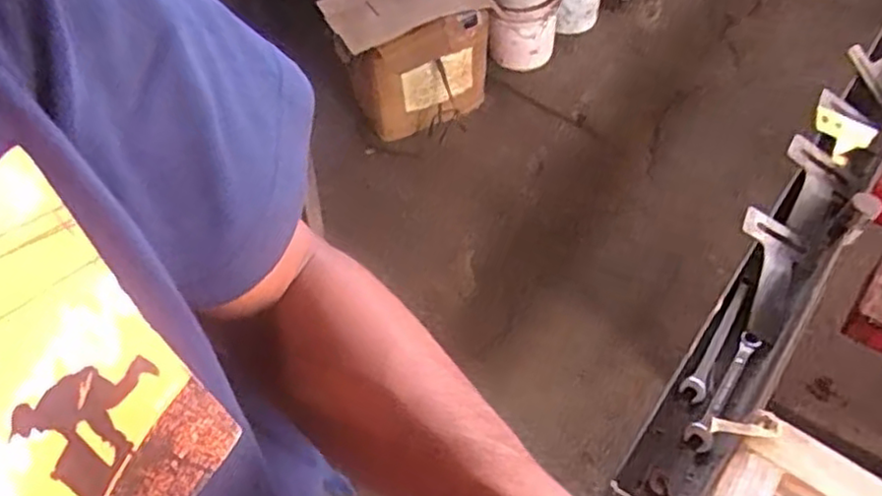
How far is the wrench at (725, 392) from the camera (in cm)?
55.8
